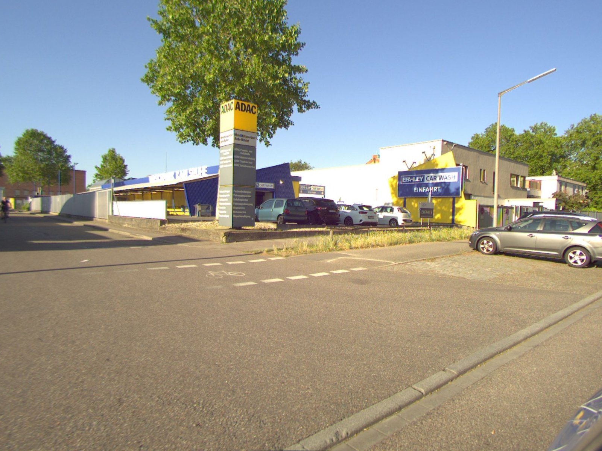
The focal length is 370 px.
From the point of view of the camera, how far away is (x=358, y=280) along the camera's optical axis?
8.05m

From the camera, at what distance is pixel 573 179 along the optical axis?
199ft

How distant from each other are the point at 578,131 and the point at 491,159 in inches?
1735

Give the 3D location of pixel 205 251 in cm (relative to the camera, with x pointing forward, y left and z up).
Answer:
(1180, 302, -78)

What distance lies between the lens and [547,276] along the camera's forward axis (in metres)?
9.64

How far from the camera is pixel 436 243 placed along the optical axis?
15378 millimetres

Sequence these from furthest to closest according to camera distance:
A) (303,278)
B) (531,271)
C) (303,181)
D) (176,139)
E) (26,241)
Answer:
(303,181)
(176,139)
(26,241)
(531,271)
(303,278)

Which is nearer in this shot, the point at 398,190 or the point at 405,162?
the point at 398,190

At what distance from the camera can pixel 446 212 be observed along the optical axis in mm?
31129

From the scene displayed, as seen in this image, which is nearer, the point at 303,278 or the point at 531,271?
the point at 303,278

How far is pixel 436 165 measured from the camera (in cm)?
3168

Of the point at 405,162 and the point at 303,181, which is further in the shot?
the point at 303,181

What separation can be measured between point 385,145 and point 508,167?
52.9ft

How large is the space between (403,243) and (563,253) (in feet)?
17.3

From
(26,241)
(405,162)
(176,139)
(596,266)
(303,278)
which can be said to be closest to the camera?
(303,278)

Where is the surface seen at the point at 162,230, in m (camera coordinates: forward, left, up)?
(18.75, 7.00, -0.26)

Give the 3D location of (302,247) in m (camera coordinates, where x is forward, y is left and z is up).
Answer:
(12.67, -0.05, -0.73)

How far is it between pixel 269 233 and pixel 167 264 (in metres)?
6.63

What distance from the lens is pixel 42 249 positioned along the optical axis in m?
10.8

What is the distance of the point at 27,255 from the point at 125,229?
443 inches

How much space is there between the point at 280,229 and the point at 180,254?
662 centimetres

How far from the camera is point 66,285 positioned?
21.3ft

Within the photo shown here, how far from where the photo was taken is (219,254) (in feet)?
36.4
